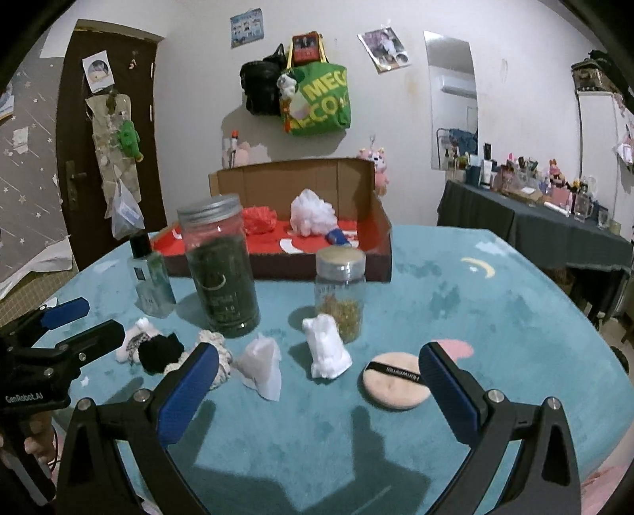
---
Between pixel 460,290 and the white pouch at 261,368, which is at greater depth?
pixel 460,290
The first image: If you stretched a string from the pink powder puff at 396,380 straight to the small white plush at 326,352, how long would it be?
5.6 centimeters
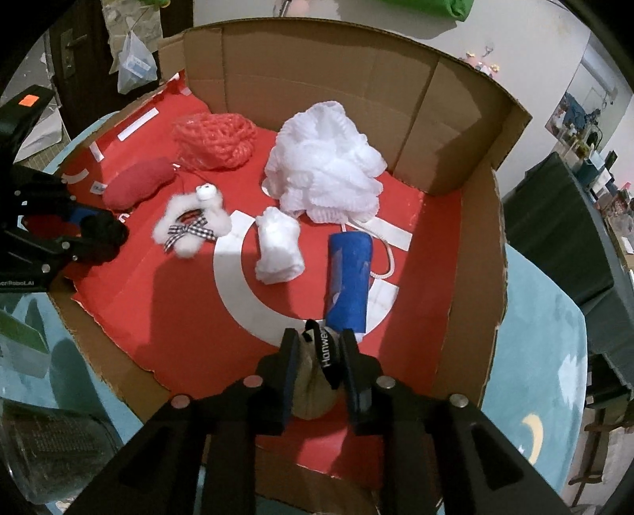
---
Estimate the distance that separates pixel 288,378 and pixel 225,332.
7.1 centimeters
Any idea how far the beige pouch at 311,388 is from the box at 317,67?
24.4 centimeters
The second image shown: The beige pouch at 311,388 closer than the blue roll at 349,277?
yes
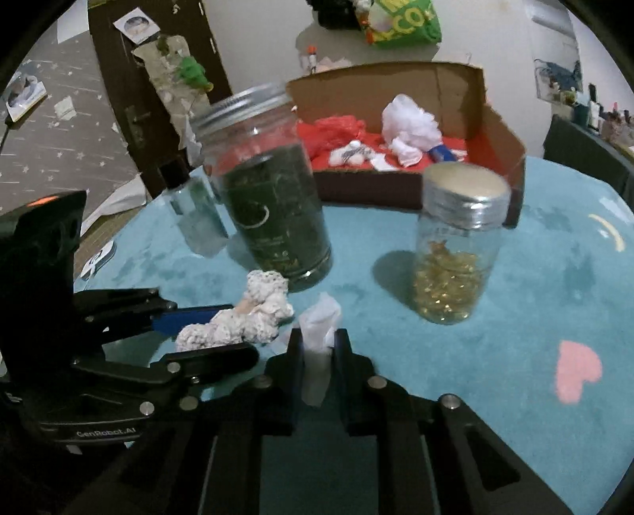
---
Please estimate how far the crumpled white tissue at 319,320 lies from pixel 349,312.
2.9 centimeters
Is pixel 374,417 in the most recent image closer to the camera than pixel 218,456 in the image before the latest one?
no
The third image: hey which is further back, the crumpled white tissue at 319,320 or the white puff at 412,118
the white puff
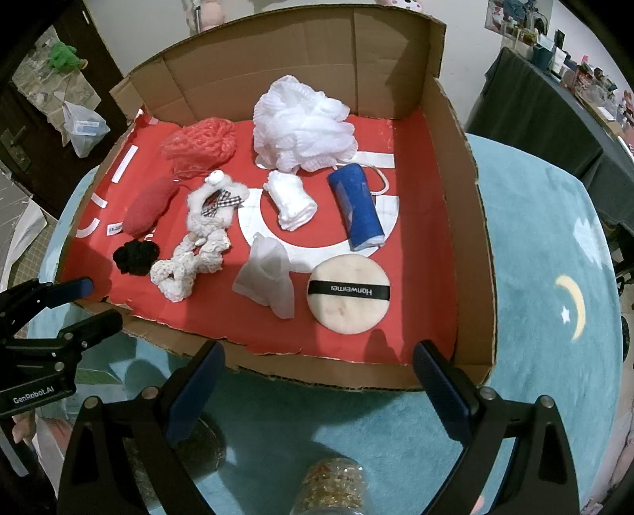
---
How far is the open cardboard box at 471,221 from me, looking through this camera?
11.0 centimeters
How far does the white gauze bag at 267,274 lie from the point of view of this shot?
15.2 centimeters
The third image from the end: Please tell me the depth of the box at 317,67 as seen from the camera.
17.0 centimeters
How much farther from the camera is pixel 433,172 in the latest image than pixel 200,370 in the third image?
6.9 centimeters
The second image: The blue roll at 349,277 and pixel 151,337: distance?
13.5 centimeters
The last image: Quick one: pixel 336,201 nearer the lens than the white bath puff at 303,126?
no
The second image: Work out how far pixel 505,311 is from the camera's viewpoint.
8.0 centimeters
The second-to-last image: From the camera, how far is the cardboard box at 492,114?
20.2 centimeters
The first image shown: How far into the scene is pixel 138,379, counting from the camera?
15.7 centimeters
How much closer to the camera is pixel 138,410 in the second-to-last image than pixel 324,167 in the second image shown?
8.3 centimeters
